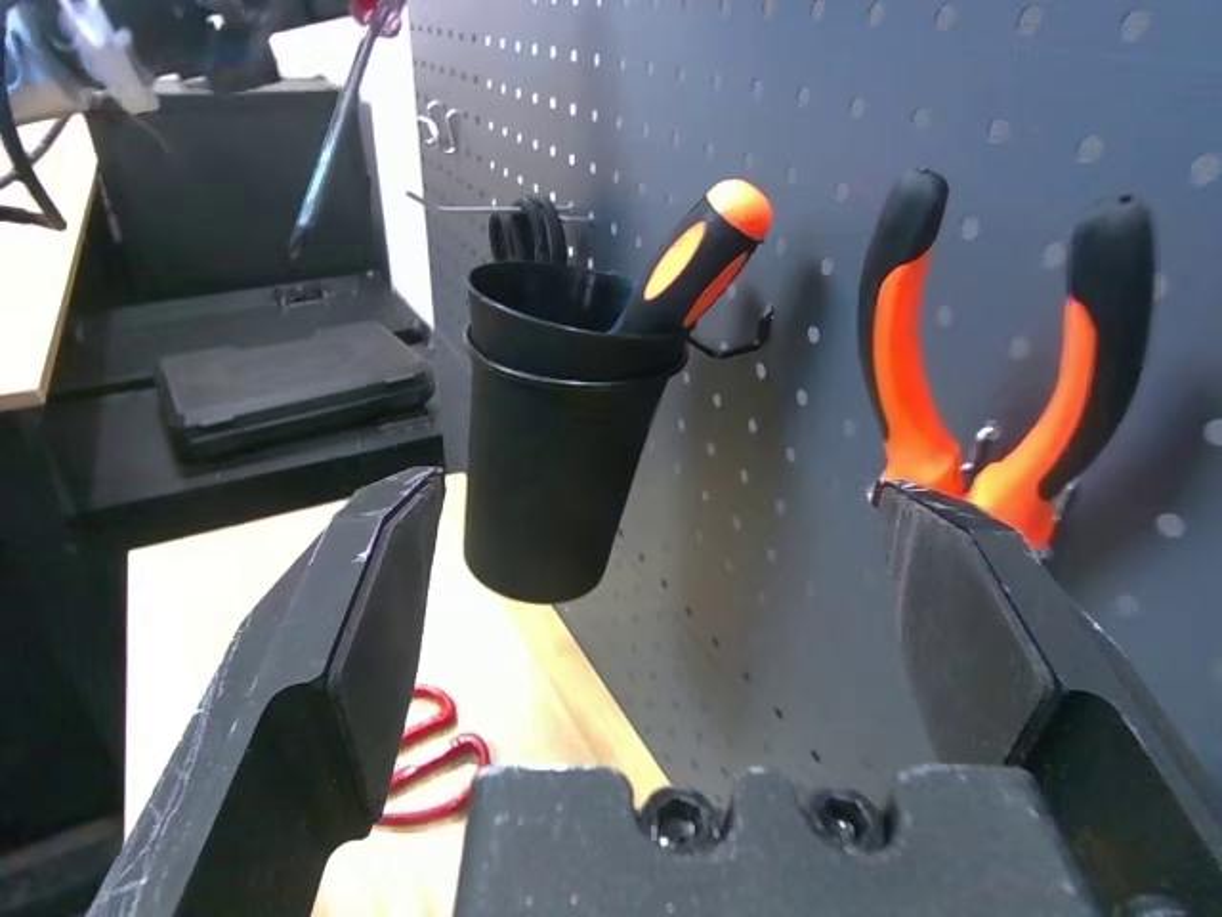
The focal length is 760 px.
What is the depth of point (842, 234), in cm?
24.3
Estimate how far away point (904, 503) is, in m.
0.115
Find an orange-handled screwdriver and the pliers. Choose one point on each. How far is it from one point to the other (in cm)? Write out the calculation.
Orange-handled screwdriver: at (711, 247), depth ≈ 23.6 cm
Pliers: at (1110, 304), depth ≈ 14.0 cm
Gap in the image plane ≈ 7.1 cm
Depth gap = 23.6 - 14.0 = 9.6 cm
Straight-line distance = sqrt(gap in the image plane^2 + depth gap^2) = sqrt(7.1^2 + 9.6^2) = 11.9 cm
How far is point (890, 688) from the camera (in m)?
0.267
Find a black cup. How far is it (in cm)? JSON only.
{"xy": [554, 447], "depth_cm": 26.3}
